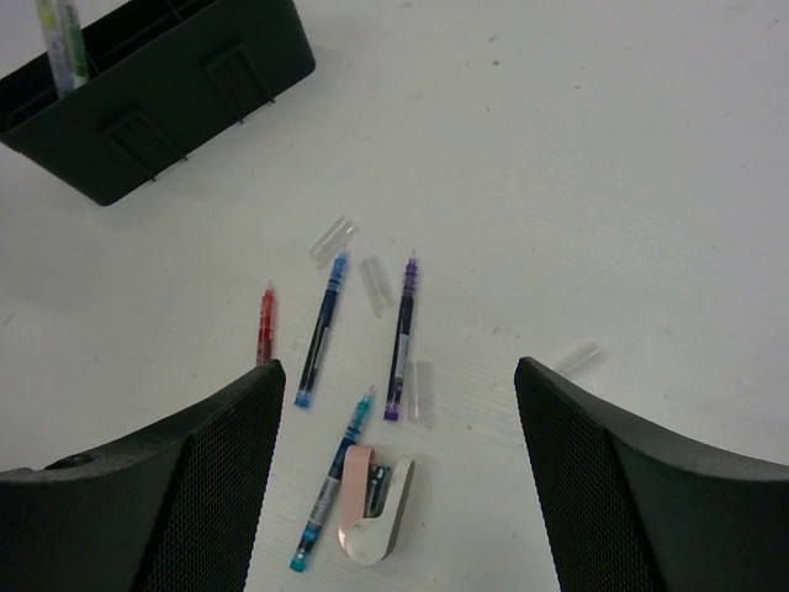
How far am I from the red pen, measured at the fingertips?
9.0 in
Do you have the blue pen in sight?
yes
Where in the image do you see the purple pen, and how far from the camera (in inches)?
(400, 336), 13.2 in
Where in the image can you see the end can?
no end can visible
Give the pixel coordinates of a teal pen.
(333, 481)
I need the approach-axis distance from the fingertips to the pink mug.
no pink mug in view
